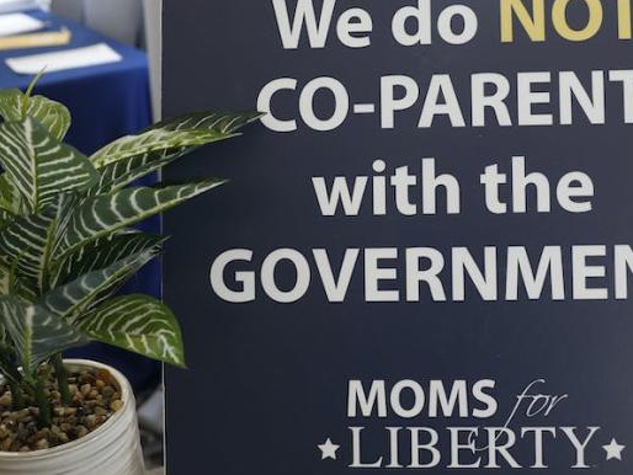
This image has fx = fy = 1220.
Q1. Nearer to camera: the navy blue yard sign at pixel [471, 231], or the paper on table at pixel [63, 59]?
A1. the navy blue yard sign

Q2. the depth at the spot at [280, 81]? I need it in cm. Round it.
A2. 92 cm

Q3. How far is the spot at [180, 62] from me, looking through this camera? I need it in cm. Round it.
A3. 93 cm

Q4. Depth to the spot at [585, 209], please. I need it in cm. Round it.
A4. 89 cm

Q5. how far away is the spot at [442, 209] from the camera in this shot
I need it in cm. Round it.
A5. 90 cm

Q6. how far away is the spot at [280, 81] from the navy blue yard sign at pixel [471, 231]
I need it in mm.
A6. 182 mm

